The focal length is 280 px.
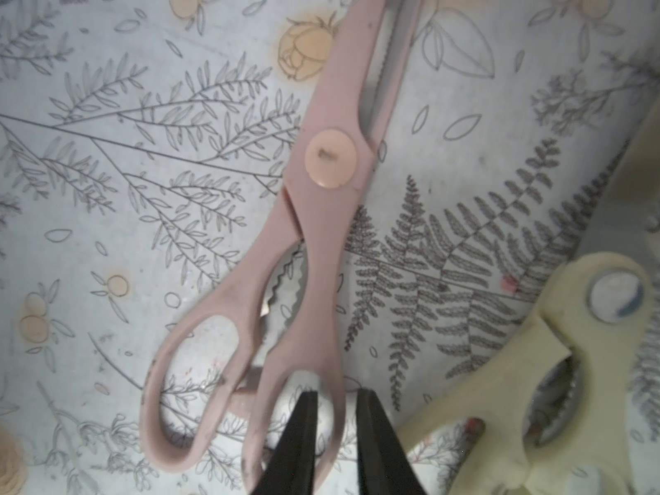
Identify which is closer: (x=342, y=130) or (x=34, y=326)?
(x=342, y=130)

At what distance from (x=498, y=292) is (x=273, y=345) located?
0.082 m

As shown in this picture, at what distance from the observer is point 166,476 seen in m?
0.115

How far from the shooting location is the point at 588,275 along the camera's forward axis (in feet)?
0.265

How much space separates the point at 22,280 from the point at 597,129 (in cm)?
21.2

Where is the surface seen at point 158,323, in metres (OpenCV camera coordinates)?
(-0.066, 0.027, 0.108)

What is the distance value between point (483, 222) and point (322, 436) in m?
0.094

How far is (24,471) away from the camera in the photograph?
12.2cm

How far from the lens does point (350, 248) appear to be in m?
0.097

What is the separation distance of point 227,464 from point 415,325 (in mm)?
91

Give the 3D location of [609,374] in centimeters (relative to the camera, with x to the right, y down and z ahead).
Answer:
(8.5, 3.6, 8.3)

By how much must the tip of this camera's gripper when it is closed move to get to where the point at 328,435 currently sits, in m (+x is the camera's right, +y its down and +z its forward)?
(-0.003, 0.016, 0.011)

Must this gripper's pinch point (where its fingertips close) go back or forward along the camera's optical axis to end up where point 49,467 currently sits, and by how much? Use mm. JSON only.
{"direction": "forward", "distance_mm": 26}

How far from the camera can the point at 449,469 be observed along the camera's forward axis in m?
0.103

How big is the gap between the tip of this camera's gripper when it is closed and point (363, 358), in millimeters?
17

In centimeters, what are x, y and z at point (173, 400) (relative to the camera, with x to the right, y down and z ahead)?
(-6.2, 5.6, 11.0)

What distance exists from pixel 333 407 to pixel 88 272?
106mm

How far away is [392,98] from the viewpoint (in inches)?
3.58

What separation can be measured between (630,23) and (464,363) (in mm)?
111

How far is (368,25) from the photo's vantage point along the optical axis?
87mm

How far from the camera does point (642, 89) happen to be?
3.26 inches

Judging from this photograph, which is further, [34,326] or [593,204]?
[34,326]

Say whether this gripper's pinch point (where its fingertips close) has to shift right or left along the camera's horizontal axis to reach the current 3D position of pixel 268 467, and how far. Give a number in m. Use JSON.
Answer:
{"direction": "left", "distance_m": 0.017}

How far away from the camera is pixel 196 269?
104 millimetres
